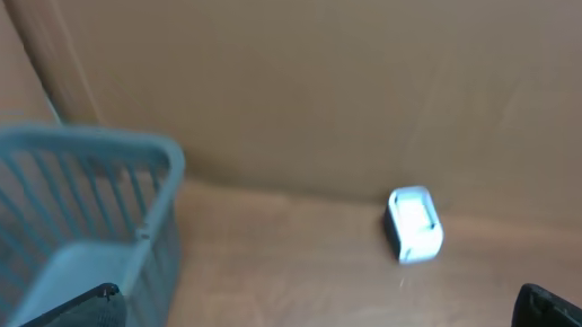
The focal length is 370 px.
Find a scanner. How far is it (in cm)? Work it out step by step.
Position in the image: (414, 224)
Opposite edges: (398, 187), (424, 261)
Apparent size = sqrt((424 - 398)^2 + (261 - 187)^2) = 78 px
Actual size: about 15.5 cm
Distance from the camera = focal length * actual size / apparent size = 370 * 15.5 / 78 = 73.5 cm
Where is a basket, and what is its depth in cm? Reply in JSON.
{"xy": [64, 230], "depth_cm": 66.7}
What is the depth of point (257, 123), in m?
0.733
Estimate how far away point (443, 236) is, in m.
0.802
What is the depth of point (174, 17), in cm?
60.2
